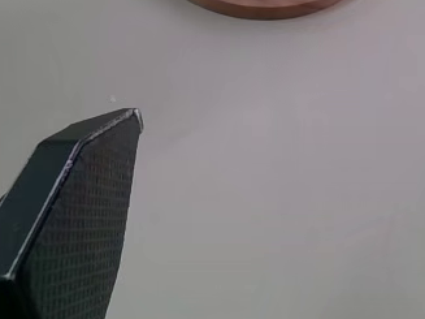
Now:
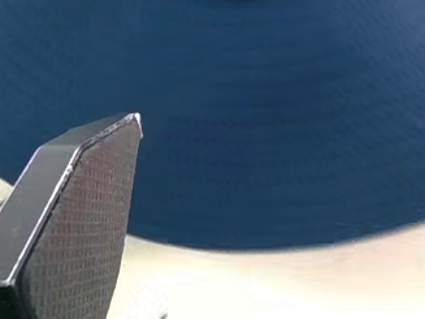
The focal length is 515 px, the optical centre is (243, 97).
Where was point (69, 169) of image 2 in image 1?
on the gripper
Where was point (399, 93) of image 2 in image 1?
moved
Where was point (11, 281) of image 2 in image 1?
on the gripper
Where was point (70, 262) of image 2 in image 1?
on the gripper
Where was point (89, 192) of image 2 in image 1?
on the gripper
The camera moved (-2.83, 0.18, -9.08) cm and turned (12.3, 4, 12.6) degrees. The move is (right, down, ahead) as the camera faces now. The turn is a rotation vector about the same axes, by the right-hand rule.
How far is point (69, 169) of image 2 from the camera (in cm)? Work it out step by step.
Same point in image 1: it moves with the camera, so can't triangulate
Depth by eye ≈ 7.1 cm
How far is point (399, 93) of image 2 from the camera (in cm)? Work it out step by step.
Same point in image 1: it moved, so can't triangulate
Depth by eye ≈ 15.3 cm
